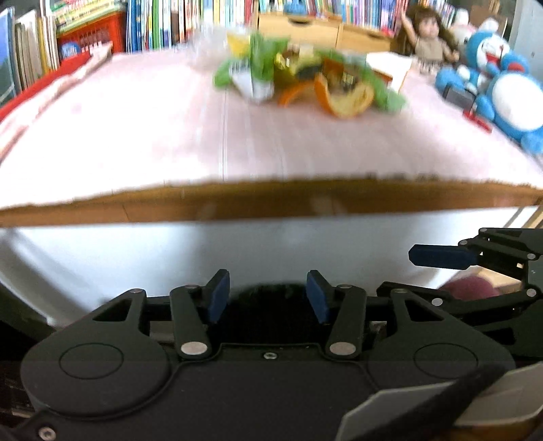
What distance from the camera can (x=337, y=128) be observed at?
0.787ft

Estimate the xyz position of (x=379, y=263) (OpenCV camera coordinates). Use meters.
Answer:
(0.185, 0.082, 0.395)

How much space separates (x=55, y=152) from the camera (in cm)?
19.4

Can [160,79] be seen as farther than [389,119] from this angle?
Yes

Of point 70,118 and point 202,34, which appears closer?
point 70,118

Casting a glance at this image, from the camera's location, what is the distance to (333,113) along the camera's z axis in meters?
0.254

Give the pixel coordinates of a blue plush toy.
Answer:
(502, 78)

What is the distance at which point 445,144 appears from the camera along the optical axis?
10.11 inches

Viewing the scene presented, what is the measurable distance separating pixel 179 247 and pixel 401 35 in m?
0.807

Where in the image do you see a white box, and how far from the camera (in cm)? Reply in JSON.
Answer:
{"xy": [390, 68], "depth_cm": 38.2}

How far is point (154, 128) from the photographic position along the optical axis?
221 millimetres

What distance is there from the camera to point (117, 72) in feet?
1.245

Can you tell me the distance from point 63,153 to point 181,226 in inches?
6.29

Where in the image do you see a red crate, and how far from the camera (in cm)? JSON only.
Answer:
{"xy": [91, 34], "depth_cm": 43.2}

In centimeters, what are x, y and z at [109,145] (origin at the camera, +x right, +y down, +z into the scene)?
(-15.3, -6.6, 20.1)

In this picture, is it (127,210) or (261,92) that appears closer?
(127,210)

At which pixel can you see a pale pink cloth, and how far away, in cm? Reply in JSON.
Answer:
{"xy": [135, 129], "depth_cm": 22.1}

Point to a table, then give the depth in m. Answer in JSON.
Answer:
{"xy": [271, 200], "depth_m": 0.222}

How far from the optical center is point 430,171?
8.23 inches

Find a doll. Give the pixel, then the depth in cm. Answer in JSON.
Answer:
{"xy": [427, 37], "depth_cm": 49.0}

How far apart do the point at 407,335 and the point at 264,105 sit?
0.259 metres

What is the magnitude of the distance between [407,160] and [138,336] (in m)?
0.245

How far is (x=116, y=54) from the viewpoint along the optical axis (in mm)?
503
